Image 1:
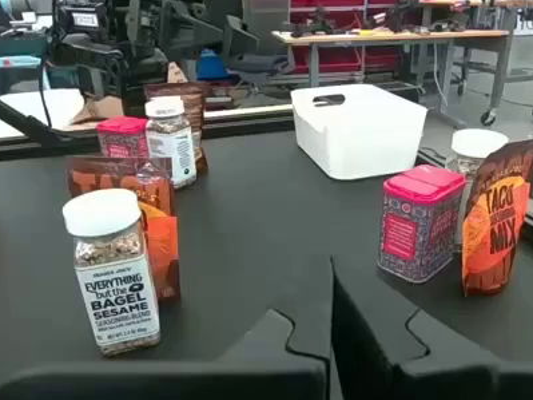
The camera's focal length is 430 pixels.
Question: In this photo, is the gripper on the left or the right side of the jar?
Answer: right

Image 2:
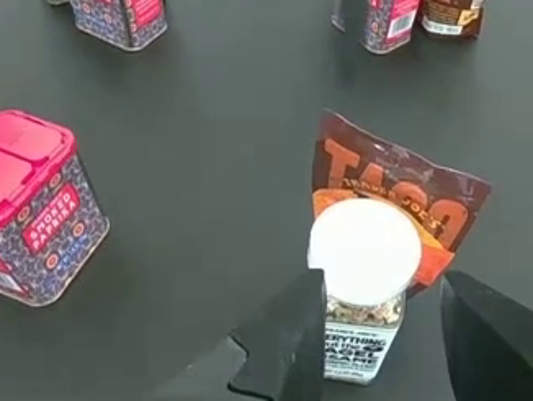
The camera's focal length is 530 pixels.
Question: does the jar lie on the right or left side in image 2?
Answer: right

